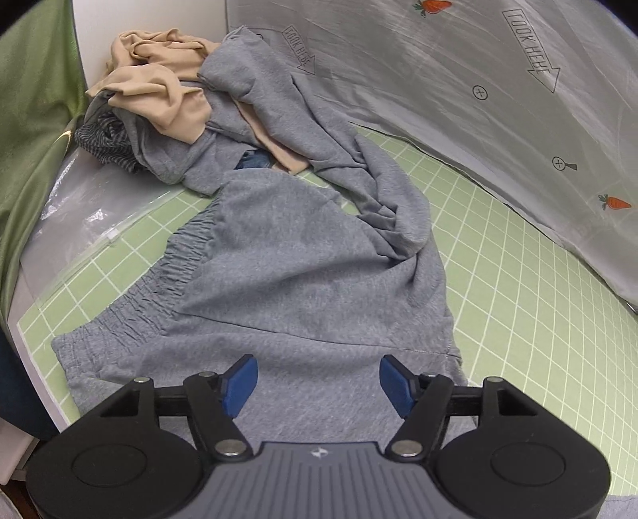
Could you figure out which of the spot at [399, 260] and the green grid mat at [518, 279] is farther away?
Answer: the green grid mat at [518, 279]
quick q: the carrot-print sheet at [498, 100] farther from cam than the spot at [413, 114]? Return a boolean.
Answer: false
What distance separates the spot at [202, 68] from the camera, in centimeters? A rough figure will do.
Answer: 33 centimeters
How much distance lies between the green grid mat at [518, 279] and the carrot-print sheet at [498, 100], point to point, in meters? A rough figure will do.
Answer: 0.30 meters
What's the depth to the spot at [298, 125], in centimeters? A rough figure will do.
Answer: 43 centimeters
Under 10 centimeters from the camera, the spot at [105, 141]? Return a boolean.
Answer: false
